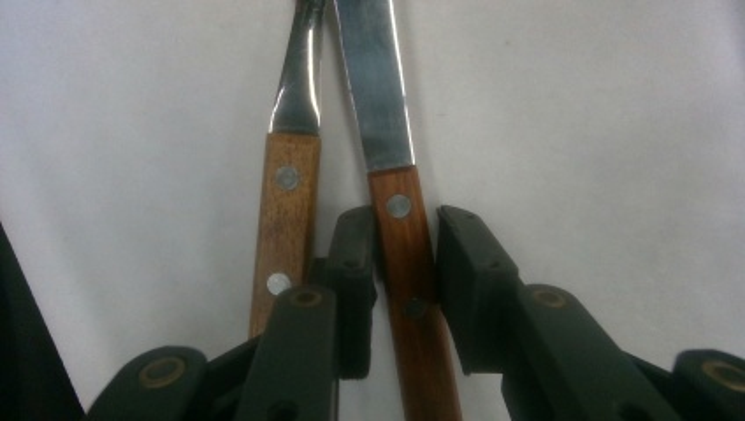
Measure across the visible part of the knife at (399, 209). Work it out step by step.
Real span ≈ 1.2 cm
Edges: (376, 213), (423, 206)
Span in pixels = sqrt((423 - 376)^2 + (213 - 206)^2) = 48 px
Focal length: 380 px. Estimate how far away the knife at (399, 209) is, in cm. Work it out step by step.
Distance from the camera = focal length * real span / span in pixels = 380 * 1.2 / 48 = 9.5 cm
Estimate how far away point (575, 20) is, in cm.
10.9
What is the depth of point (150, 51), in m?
0.108
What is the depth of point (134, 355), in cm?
11.3
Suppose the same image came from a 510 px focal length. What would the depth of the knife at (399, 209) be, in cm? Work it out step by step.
Distance from the camera = focal length * real span / span in pixels = 510 * 1.2 / 48 = 12.8 cm
